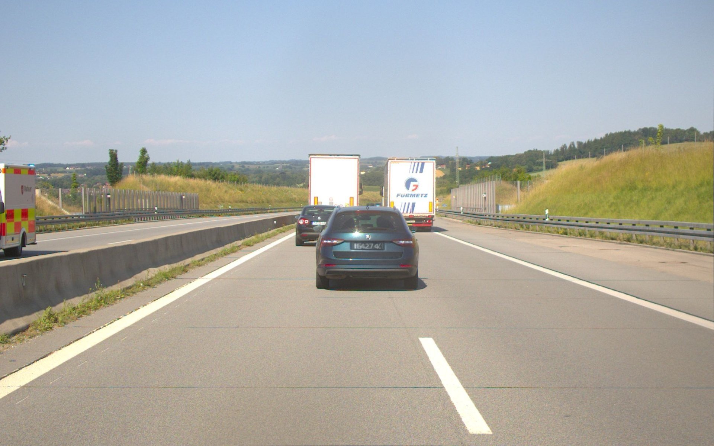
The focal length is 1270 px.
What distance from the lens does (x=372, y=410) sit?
9.39 m

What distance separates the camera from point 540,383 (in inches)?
429

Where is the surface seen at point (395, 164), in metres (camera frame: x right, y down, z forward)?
(2.16, -2.87, 67.51)

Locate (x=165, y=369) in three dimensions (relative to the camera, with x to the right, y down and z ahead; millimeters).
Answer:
(-1718, 1366, 11556)

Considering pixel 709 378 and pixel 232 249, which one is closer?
pixel 709 378

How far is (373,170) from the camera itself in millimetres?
63916

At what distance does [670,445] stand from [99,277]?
41.8 feet

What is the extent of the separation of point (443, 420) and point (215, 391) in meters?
2.19

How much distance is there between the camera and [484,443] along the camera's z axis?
26.6 ft

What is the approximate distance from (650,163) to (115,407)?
200 ft

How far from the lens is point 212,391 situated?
10.2 meters

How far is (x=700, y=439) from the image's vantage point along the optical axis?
8.18 metres

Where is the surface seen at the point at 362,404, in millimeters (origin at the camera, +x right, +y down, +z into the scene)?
(56, 1402, 9654)

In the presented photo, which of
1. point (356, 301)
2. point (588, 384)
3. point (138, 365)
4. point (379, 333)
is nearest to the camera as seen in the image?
point (588, 384)

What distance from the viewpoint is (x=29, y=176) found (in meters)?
39.2

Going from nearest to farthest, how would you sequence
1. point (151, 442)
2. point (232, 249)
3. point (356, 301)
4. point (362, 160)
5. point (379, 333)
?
1. point (151, 442)
2. point (379, 333)
3. point (356, 301)
4. point (232, 249)
5. point (362, 160)

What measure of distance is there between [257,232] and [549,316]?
3160 centimetres

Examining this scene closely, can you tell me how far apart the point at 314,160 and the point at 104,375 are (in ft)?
173

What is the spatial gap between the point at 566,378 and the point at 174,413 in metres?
3.74

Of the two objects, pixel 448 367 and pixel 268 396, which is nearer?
pixel 268 396

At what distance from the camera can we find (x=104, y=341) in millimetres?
14013

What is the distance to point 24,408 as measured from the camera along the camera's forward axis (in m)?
9.40
